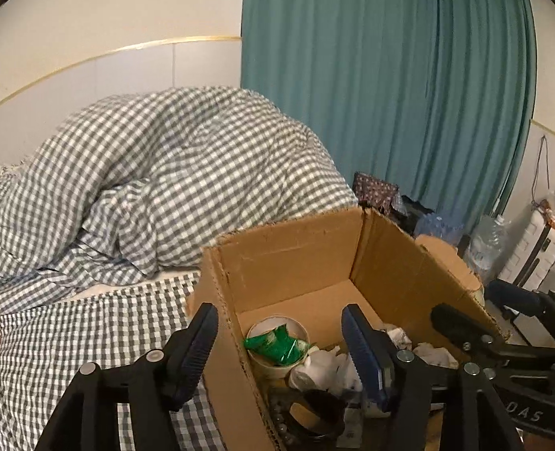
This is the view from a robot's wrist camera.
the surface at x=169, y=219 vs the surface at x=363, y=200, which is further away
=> The surface at x=363, y=200.
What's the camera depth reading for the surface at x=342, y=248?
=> 37.2 centimetres.
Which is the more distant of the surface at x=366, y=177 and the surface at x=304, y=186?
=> The surface at x=366, y=177.
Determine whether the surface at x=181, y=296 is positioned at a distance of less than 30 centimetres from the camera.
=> No.
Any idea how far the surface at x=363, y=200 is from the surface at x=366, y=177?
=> 19.9 centimetres.
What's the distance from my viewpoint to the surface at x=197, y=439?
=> 19.8 centimetres.
